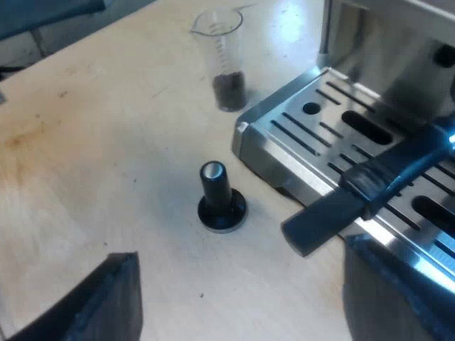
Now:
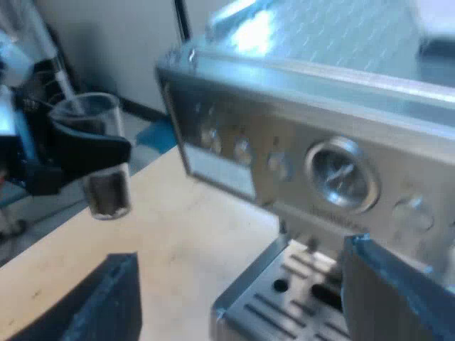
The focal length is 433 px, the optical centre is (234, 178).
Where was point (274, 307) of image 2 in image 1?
[300, 126]
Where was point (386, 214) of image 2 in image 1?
out of view
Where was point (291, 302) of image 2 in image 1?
[319, 124]
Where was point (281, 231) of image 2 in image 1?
[321, 52]
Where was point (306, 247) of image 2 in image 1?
[346, 77]
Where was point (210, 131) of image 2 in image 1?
out of view
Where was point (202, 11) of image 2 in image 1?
out of view
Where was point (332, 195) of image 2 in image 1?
out of view
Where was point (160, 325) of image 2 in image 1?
[181, 138]
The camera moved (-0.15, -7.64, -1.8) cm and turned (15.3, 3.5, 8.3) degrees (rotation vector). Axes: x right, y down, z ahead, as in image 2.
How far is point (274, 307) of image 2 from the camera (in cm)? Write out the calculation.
In image 1: (300, 126)
Lens distortion: small
Without the rotation = (300, 126) rotated by (-15.3, -3.5, -8.3) degrees = (273, 235)
Parallax in y = 235 - 307 = -72 px
Pixels from centre = 235 - 178 = 57 px
Depth = (focal length × move down - pixels from centre × move ahead) / parallax = (433 × (-7.64) - 57 × (-1.8)) / (-72) = (-3308.12 - (-102.6)) / (-72) = -3205.52 / (-72) = 44.5 cm
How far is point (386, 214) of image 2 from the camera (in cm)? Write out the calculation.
In image 1: out of view, so can't triangulate
Estimated depth ≈ 23.2 cm
